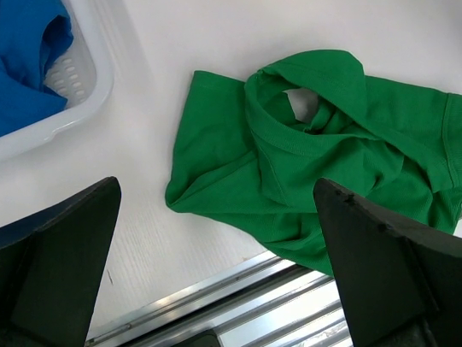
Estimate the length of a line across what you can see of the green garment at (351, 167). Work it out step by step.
True size ~ 31.9 cm
Edge pixels: (185, 107), (461, 208)
Apparent size = sqrt((461 - 185)**2 + (208 - 107)**2) = 294 px
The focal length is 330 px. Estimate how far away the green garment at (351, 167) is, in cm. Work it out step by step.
Depth = focal length * true size / apparent size = 330 * 31.9 / 294 = 35.8 cm
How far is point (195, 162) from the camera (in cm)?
35.1
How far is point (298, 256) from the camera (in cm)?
34.3
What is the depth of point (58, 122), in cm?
25.1
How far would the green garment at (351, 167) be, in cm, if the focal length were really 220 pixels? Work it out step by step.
Depth = focal length * true size / apparent size = 220 * 31.9 / 294 = 23.9 cm
